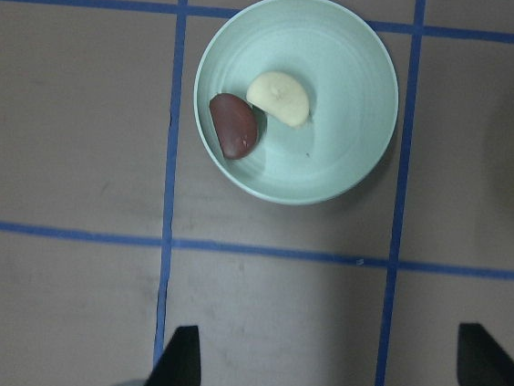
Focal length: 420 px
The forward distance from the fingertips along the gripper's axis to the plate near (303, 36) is 28.8cm.
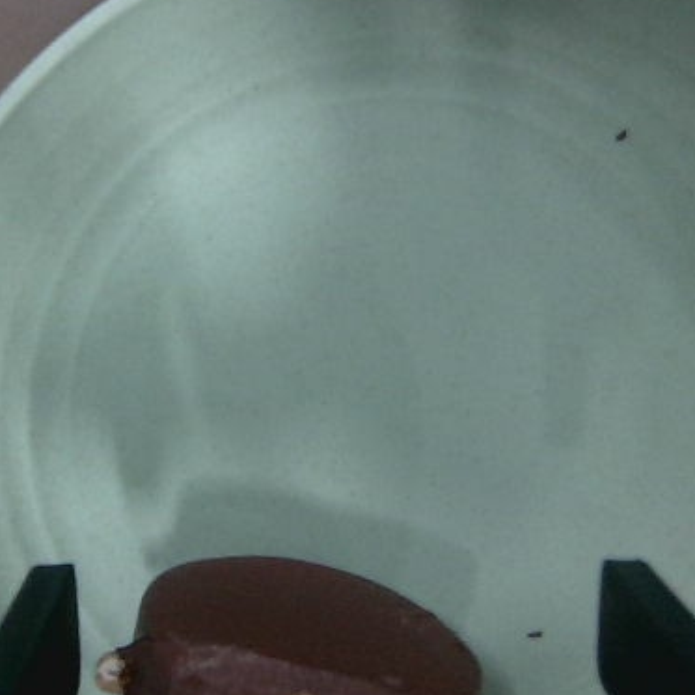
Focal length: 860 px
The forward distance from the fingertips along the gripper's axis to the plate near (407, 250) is 2.3cm.
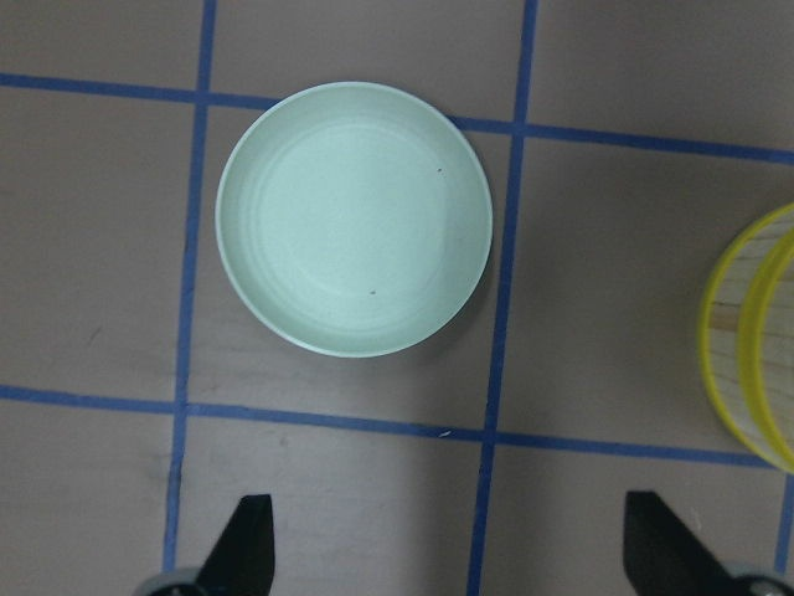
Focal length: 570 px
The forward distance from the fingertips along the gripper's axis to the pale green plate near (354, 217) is 29.1cm.
